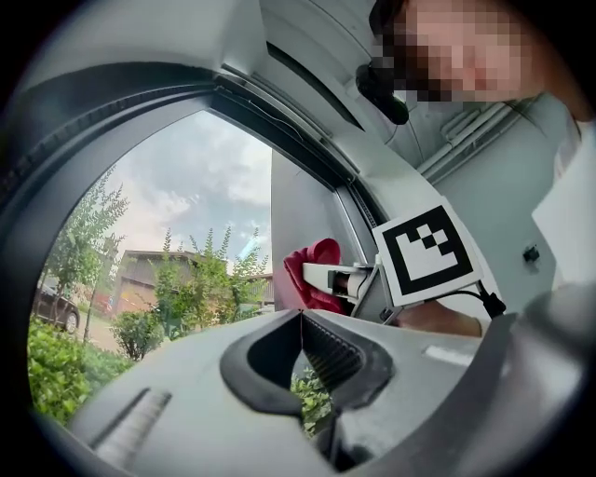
camera to the surface at (302, 154) distance pls
No need to be exact.
about 50 centimeters
Estimate how far from the lens the surface at (383, 125) is. No need to be exact.
about 116 centimeters
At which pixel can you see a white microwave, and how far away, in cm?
No white microwave in view, so I can't say.
Let me check the distance from the surface at (307, 181) to the red cloth @ (323, 251). No need to be exact.
about 101 centimeters
